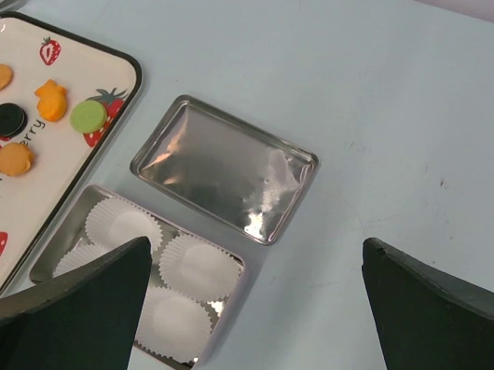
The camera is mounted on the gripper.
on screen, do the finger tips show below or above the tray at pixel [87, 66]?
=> Below.
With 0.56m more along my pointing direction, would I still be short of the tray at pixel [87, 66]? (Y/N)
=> N.
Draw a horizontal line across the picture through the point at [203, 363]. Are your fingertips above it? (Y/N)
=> Y.
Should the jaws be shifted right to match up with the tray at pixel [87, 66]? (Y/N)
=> N.
